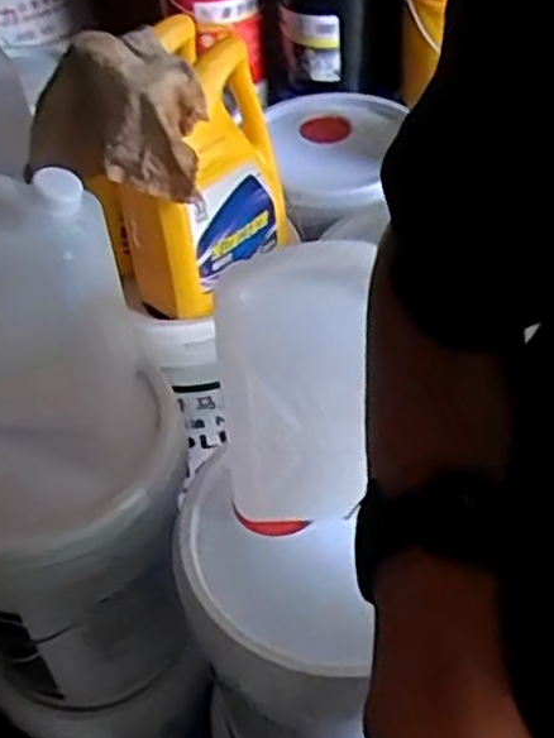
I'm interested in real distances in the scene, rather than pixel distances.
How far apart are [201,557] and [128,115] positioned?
1.530 feet

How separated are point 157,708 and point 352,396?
0.616m

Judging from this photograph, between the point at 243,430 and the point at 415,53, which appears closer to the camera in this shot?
the point at 243,430

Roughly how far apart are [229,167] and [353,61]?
1.420m

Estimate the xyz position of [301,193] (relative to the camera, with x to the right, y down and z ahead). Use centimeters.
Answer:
(3.6, -25.5, 122.1)

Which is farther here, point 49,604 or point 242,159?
point 242,159

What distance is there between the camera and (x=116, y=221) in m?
1.031

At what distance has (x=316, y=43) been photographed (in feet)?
7.257

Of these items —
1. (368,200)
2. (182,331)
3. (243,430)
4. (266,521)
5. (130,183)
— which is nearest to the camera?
(243,430)

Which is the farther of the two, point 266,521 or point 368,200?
point 368,200

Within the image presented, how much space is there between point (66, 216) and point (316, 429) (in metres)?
0.291

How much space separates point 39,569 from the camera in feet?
2.695

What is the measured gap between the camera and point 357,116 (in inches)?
56.33

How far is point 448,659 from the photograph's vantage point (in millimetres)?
267

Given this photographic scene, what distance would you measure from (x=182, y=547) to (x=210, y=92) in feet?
1.613

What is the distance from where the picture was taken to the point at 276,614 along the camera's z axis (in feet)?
2.411

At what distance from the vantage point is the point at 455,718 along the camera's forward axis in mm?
254

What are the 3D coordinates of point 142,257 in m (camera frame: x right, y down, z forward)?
(-0.161, -0.134, 1.005)

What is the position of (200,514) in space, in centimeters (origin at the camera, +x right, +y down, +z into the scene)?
(-7.4, 14.1, 82.5)

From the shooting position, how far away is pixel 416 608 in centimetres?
28.0

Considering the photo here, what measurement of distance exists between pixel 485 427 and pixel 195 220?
667 mm

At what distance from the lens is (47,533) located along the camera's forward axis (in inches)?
32.21

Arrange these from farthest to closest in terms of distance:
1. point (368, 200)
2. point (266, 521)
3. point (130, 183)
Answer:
point (368, 200), point (130, 183), point (266, 521)
